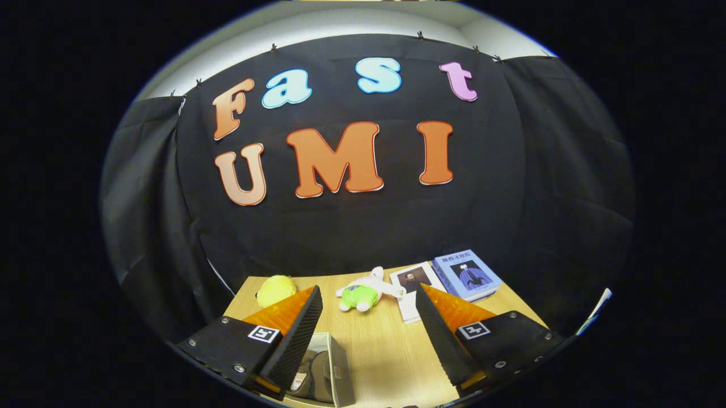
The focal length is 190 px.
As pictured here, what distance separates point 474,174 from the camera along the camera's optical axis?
72.3cm

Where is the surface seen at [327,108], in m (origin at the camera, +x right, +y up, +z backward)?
(-0.159, 0.467, -0.618)

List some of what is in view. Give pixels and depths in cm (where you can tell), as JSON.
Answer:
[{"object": "yellow plush toy", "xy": [276, 288], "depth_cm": 55.4}, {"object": "storage box", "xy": [334, 368]}, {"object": "portrait", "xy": [414, 284]}, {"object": "blue book", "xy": [468, 275], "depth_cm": 51.1}, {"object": "shoe", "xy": [314, 377]}]

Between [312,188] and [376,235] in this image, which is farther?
[376,235]

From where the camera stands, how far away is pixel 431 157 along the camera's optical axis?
0.697m

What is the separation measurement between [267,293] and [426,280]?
567 millimetres

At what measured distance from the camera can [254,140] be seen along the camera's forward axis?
64.6cm

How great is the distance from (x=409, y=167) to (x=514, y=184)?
1.989 feet

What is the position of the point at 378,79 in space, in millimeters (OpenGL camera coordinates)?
(44, 621, -576)

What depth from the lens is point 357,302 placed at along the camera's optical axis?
0.491 m

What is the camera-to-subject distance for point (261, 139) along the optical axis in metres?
0.647

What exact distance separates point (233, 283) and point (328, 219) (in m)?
0.903

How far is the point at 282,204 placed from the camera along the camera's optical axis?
2.454 feet

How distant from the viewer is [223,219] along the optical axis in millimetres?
766

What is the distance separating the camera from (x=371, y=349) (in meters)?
0.379

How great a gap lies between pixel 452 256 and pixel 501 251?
1.740 feet
